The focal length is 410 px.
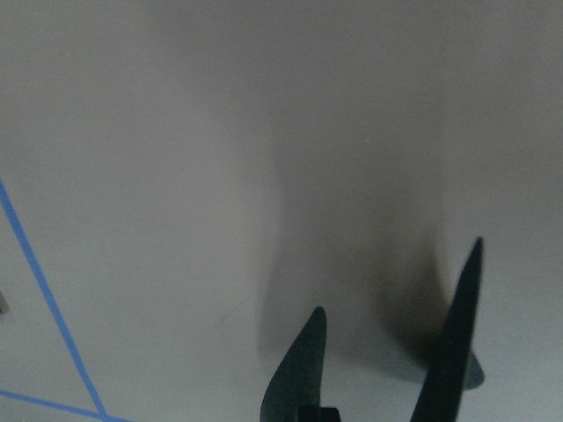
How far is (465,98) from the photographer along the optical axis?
17.9 centimetres

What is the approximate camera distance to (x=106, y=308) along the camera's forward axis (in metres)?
0.320

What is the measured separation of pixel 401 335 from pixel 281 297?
0.258 ft

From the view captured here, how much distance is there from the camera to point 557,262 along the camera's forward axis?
205mm

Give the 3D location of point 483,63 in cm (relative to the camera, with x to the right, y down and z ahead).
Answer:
(8.5, -6.1, 17.0)

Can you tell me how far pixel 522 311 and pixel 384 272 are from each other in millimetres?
77

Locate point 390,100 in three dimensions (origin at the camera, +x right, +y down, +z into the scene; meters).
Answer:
(0.050, -0.050, 0.188)

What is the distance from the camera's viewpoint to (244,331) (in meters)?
0.291

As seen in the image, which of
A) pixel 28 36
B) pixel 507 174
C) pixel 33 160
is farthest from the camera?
pixel 33 160

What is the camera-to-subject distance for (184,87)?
0.692 feet

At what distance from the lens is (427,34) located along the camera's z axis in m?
0.171

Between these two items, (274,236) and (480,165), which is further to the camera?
(274,236)

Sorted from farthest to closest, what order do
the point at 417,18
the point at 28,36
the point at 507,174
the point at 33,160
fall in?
the point at 33,160 → the point at 28,36 → the point at 507,174 → the point at 417,18

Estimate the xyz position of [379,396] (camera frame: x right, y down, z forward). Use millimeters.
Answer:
(69, 133, 288)

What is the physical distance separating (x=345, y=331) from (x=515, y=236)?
0.118 m

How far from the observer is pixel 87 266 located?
30.1 centimetres

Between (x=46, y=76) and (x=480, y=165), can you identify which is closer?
(x=480, y=165)

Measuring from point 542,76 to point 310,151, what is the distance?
10.6cm

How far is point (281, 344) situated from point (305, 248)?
3.43 inches

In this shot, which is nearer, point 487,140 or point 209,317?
point 487,140

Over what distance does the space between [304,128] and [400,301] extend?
0.390 ft

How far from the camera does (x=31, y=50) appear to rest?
22.4cm

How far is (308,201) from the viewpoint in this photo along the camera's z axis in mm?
225
